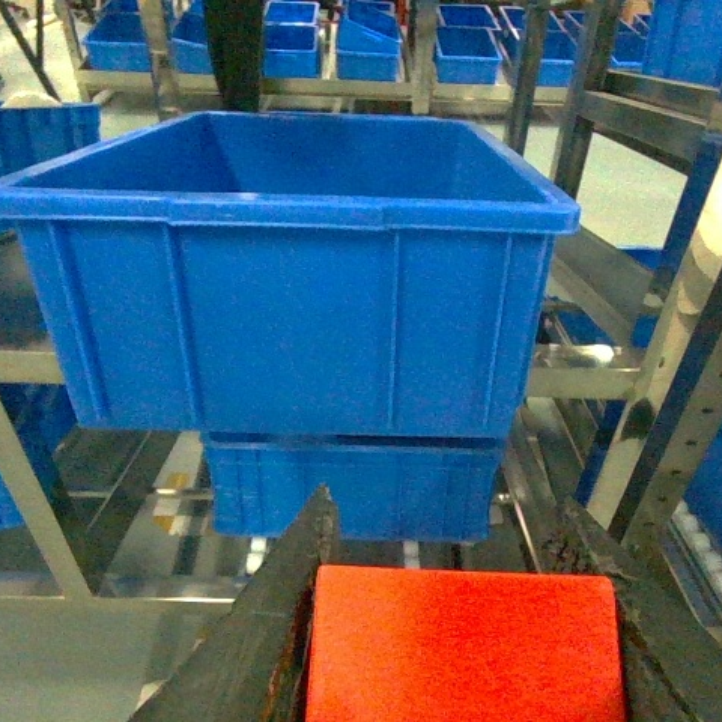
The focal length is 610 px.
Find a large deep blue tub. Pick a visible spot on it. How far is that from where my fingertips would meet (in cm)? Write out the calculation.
Where the fingertips would meet: at (445, 512), depth ≈ 10.1 cm
Large deep blue tub: at (288, 271), depth ≈ 36.0 cm
Ahead = object depth - fingertip depth = 36.0 - 10.1 = 25.9 cm
Right of the fingertips ≈ -7.1 cm
Down from the fingertips ≈ -8.5 cm
Total distance = sqrt(ahead^2 + right^2 + down^2) = sqrt(25.9^2 + (-7.1)^2 + (-8.5)^2) = 28.2 cm
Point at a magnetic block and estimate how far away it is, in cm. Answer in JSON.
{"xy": [467, 649], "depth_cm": 6.6}
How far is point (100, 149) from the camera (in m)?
0.48
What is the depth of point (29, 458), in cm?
68.0
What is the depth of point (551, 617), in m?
0.07
